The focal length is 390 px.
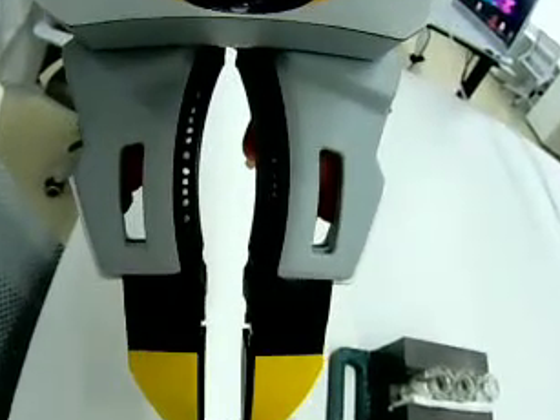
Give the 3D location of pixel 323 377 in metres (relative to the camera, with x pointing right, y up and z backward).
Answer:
(0.030, -0.104, -0.227)

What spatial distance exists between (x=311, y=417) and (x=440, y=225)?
241 millimetres

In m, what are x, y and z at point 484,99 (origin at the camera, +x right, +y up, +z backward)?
(1.871, 1.044, -3.075)

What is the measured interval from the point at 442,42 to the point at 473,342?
3812mm

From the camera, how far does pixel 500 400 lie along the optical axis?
0.263 metres

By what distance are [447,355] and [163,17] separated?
0.774 ft

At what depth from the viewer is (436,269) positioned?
0.327 metres

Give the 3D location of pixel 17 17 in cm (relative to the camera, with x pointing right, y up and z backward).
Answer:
(-59.6, 50.1, -69.4)

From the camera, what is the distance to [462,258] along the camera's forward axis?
0.352 metres

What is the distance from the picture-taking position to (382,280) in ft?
0.967

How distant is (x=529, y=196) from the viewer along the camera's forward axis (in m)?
0.518

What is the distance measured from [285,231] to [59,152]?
1.332 metres

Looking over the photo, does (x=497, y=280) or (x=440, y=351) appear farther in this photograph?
(x=497, y=280)

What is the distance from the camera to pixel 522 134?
2.986 metres

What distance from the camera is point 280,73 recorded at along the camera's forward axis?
0.092 meters

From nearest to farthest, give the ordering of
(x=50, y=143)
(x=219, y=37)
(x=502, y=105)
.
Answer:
(x=219, y=37) < (x=50, y=143) < (x=502, y=105)

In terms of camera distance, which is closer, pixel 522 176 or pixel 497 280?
pixel 497 280

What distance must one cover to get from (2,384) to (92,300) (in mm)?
85

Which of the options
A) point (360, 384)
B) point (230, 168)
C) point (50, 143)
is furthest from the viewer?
point (50, 143)

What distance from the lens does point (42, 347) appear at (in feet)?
0.585

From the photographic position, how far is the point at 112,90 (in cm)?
8.6

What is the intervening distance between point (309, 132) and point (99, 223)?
0.058 metres
